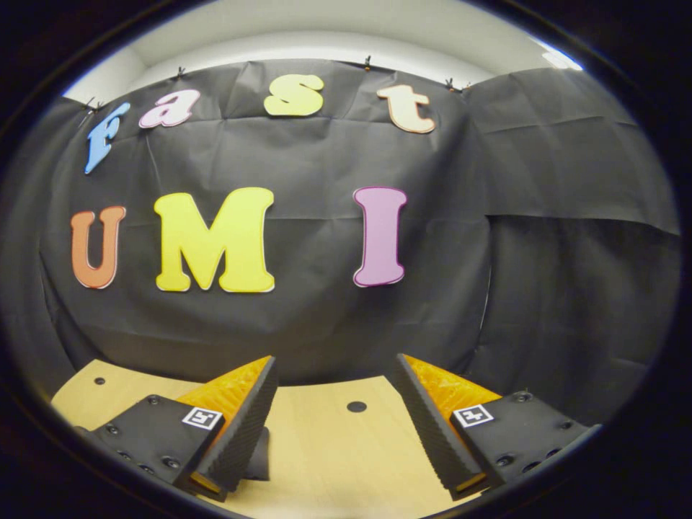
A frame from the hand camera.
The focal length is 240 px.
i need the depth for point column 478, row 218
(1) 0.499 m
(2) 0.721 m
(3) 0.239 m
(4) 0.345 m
(2)
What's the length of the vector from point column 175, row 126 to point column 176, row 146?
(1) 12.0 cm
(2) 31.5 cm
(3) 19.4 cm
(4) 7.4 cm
(1)
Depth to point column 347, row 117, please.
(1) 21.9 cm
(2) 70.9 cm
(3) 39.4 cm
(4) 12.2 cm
(2)
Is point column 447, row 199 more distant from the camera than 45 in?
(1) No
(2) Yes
(1)
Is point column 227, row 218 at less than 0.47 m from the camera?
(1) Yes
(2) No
(2)
